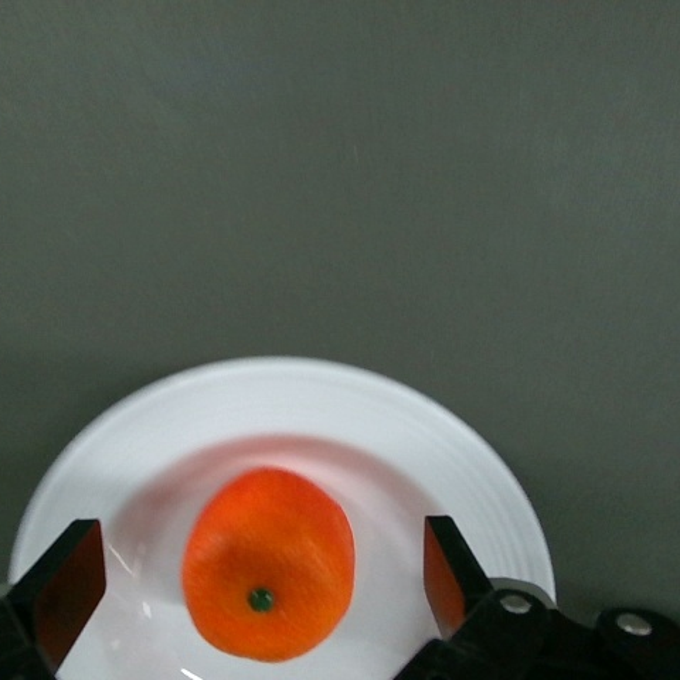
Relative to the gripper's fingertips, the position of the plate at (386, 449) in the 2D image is higher.
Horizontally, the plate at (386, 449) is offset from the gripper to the right.
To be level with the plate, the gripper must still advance 6.3 centimetres.
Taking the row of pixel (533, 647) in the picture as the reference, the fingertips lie above it.
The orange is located 2.8 centimetres from the end effector's fingertips.
